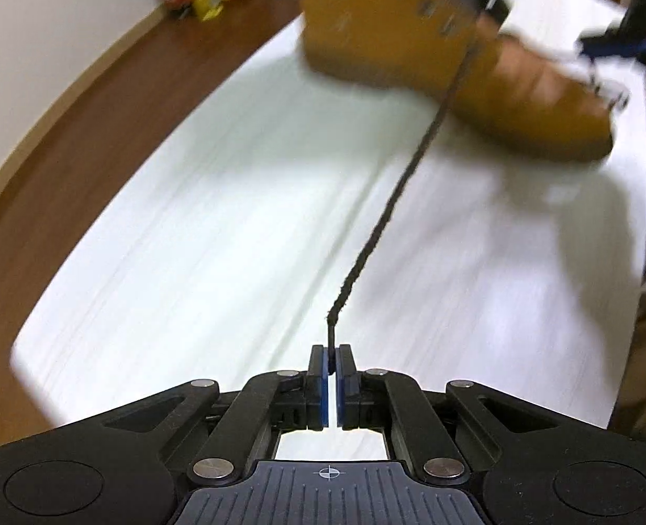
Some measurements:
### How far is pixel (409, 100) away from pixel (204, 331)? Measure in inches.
9.6

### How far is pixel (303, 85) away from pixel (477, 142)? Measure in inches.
6.3

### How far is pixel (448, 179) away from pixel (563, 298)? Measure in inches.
4.7

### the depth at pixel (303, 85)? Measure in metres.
0.327

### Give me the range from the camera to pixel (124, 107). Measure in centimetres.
129.1

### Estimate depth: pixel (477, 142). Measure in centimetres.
28.1

